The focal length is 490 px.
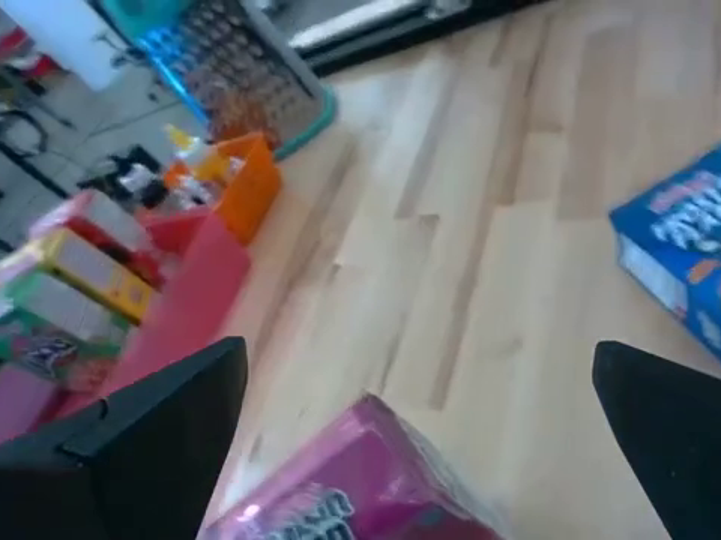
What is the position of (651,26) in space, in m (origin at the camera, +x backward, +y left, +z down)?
(-0.381, -0.234, -0.196)

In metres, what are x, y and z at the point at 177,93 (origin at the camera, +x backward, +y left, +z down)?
(-0.533, 0.197, -0.191)

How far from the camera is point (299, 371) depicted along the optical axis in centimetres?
34.9

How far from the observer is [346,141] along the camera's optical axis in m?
0.522

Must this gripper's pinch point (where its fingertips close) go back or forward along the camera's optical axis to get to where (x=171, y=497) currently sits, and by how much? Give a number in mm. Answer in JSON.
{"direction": "back", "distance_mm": 31}

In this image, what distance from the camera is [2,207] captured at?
4128mm

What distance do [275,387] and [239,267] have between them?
14.1 cm

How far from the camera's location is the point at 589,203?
0.307 meters

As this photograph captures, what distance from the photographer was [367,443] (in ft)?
0.468

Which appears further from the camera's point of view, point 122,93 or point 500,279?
point 122,93

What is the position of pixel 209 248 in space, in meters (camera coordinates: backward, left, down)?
(-0.421, 0.129, -0.019)

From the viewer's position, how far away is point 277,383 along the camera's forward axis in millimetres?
354

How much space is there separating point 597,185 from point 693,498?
273 millimetres

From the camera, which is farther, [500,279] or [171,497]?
[500,279]

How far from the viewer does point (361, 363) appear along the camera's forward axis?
32.4 centimetres

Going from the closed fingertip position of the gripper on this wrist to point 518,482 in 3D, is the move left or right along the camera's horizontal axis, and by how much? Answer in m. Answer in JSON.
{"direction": "right", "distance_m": 0.062}

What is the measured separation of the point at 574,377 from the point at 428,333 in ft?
0.310

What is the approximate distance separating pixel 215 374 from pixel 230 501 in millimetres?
260

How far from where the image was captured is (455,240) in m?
0.348

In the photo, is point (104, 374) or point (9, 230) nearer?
point (104, 374)

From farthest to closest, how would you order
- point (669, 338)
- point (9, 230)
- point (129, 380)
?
point (9, 230), point (129, 380), point (669, 338)

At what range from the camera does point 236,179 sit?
0.470m

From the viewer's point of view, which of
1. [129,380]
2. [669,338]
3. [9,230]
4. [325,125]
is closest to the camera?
[669,338]

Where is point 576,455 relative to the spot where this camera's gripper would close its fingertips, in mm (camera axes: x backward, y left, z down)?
(-114, -87, 67)

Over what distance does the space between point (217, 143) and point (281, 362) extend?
318 mm

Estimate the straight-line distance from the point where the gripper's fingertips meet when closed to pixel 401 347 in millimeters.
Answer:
209

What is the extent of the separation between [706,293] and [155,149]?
3904mm
